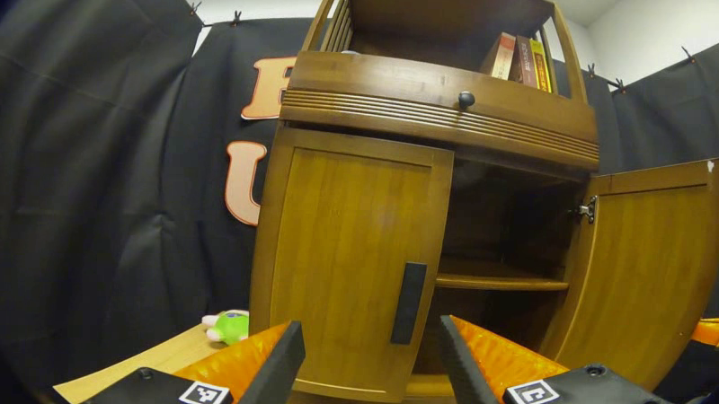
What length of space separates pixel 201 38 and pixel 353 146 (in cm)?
138.0

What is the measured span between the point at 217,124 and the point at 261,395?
117.9 cm

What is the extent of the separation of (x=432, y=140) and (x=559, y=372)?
398 mm

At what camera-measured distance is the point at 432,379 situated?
498 millimetres

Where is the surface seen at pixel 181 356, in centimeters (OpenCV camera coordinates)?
(-44.3, 43.7, 50.8)

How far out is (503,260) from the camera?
750 mm

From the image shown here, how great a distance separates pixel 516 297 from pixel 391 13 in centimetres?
100.3

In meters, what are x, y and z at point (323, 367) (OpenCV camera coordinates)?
(-0.065, 0.334, 0.428)

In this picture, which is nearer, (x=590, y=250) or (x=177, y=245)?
(x=590, y=250)

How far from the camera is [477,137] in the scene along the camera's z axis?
1.341 feet

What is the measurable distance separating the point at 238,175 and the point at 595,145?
1.056 meters

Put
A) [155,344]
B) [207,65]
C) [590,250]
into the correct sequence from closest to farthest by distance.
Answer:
[590,250] → [155,344] → [207,65]

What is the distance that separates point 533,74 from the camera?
1.837 feet

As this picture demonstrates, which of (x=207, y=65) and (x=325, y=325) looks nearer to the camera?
(x=325, y=325)

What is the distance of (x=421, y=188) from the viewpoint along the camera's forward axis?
0.428 metres

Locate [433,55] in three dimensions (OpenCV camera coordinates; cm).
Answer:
(25.2, -57.2, 84.5)

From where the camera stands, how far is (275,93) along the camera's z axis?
3.197ft

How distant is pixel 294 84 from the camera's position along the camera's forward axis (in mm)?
430

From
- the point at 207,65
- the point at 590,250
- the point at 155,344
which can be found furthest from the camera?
the point at 207,65

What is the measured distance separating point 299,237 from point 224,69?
1.060m

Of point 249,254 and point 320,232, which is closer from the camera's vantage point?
point 320,232

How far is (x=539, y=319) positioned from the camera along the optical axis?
468 millimetres

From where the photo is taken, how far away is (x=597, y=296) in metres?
0.323
